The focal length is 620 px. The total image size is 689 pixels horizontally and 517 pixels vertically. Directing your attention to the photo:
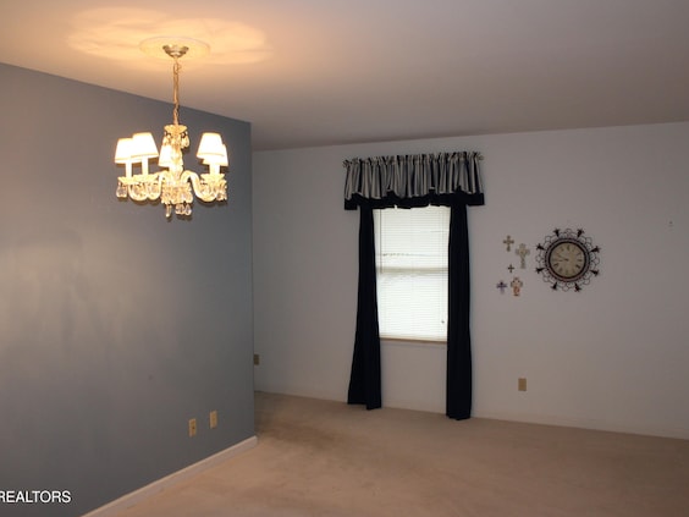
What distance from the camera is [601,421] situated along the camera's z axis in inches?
203

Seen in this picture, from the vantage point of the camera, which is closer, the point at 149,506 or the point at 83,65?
the point at 83,65

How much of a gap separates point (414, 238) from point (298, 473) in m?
2.46

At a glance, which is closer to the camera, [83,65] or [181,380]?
[83,65]

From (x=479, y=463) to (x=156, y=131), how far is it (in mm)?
3192

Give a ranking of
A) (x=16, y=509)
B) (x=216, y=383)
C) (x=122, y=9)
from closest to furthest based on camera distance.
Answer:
(x=122, y=9) < (x=16, y=509) < (x=216, y=383)

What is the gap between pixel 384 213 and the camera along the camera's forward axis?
19.5ft

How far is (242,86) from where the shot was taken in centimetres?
361

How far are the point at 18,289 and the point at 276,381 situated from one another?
3647 mm

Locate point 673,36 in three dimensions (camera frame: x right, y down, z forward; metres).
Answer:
(1.45, -0.98, 2.72)

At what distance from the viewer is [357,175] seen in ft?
19.3

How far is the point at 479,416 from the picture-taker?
5.55m

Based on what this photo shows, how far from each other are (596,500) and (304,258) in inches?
139

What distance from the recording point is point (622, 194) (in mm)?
5060

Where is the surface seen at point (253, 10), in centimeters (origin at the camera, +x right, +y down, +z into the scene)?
(-35, -96, 239)

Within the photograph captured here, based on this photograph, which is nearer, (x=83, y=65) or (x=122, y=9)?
(x=122, y=9)

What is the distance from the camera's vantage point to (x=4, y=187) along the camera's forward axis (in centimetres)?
312

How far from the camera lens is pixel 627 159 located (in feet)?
16.5

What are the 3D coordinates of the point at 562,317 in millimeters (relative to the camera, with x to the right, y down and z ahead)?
(1862, 501, 5266)

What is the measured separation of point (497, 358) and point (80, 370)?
3.48 metres

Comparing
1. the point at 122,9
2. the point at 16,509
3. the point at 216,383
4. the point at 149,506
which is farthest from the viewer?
the point at 216,383

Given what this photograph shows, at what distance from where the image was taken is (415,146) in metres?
5.74

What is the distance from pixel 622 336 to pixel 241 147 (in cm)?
343
